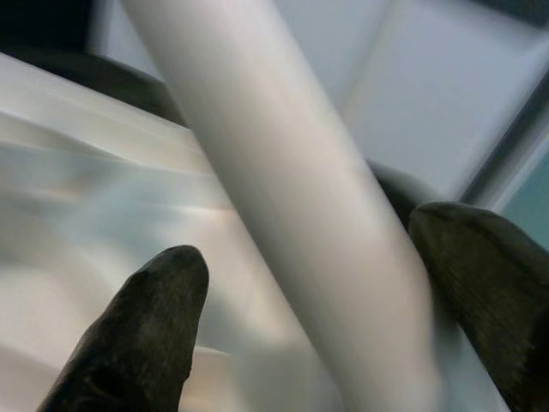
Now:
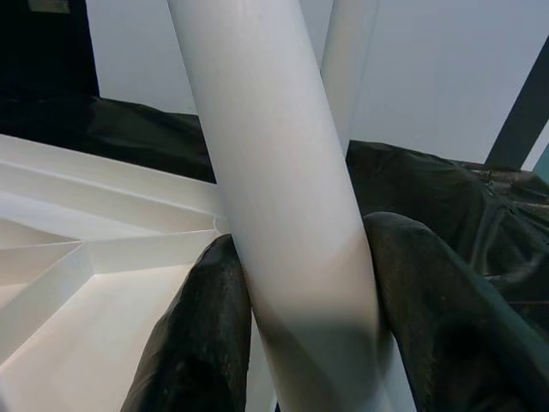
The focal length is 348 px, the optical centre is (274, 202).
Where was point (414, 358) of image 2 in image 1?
on the gripper
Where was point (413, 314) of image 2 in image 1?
on the gripper
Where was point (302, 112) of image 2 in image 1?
moved
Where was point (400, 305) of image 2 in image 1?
on the gripper
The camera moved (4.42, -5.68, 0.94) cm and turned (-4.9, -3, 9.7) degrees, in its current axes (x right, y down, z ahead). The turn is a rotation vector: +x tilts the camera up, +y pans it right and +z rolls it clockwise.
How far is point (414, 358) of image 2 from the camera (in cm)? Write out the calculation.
In image 1: it moves with the camera, so can't triangulate
Depth ≈ 6.2 cm
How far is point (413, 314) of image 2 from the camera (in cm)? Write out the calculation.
In image 1: it moves with the camera, so can't triangulate
Depth ≈ 6.3 cm
